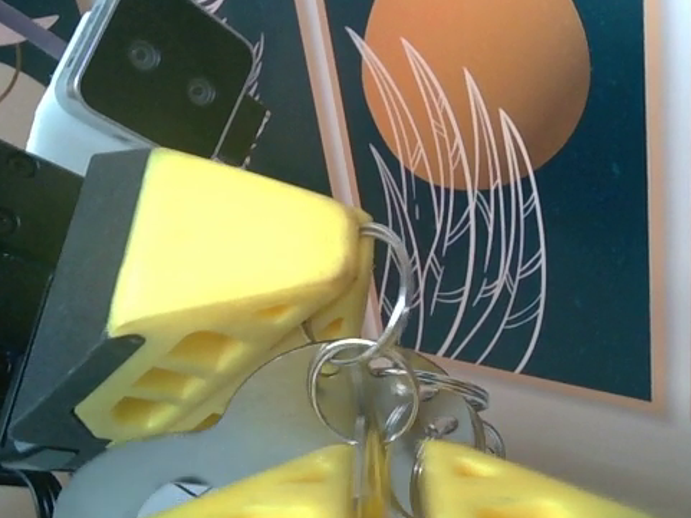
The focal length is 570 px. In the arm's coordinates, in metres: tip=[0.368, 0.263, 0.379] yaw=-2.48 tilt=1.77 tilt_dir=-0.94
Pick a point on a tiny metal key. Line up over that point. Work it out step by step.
Tiny metal key: at (375, 457)
Where the gripper would land: (391, 473)
Gap right in the image ≈ -0.002 m
Gap up in the image ≈ -0.004 m
Image right, in the arm's axes = (cos(yaw), sin(yaw)) = (cos(-2.48), sin(-2.48)) = (-0.789, -0.614)
Image up, in the arm's axes = (-sin(yaw), cos(yaw)) = (0.614, -0.789)
Move = gap right · image right + gap up · image up = -0.002 · (-0.789, -0.614) + (-0.004) · (0.614, -0.789) = (-0.001, 0.004) m
Goal = tip + move = (0.368, 0.263) + (-0.001, 0.004) = (0.367, 0.267) m
Length of the move = √((-0.001)² + 0.004²) = 0.004 m
Lined up to begin with (within 0.02 m)? 0.004 < 0.02, so yes
